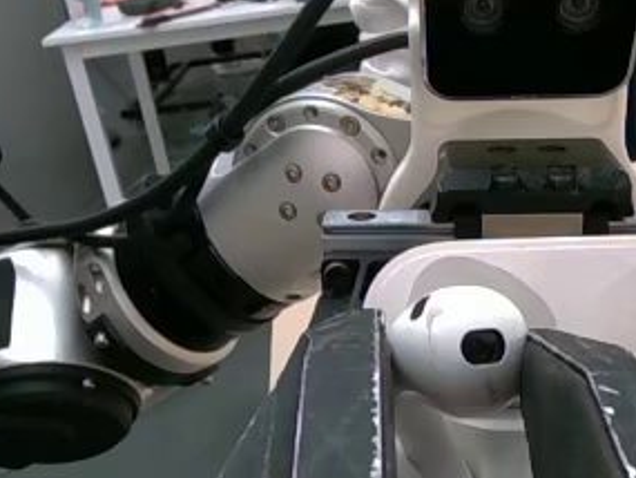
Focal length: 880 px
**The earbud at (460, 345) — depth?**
I'd estimate 9.8 centimeters.

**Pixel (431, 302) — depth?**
I'd estimate 10.3 centimeters.

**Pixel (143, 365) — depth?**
I'd estimate 31.0 centimeters.

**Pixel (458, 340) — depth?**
I'd estimate 9.8 centimeters.

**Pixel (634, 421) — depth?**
I'd estimate 7.0 centimeters.

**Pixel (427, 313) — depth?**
I'd estimate 10.2 centimeters.

